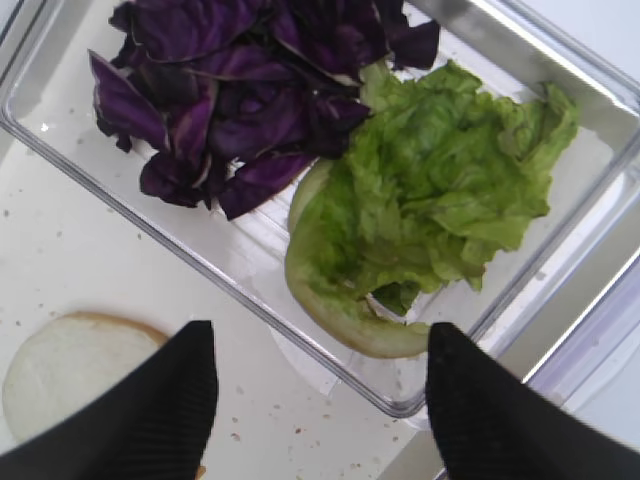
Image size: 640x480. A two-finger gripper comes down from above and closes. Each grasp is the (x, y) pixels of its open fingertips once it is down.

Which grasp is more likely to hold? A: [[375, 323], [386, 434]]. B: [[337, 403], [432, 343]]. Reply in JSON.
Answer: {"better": "A", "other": "blocked"}

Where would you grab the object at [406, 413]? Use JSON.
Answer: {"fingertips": [[370, 342], [379, 418]]}

